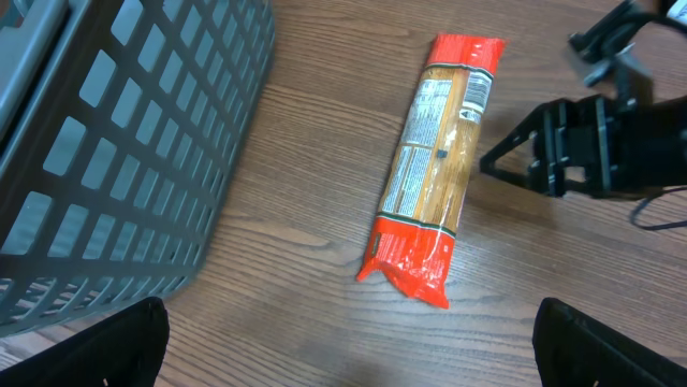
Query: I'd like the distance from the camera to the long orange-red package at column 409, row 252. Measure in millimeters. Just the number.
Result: 325
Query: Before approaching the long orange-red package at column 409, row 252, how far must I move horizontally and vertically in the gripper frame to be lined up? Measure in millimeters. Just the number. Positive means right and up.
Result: [60, -119]
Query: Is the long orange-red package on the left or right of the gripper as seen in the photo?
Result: right
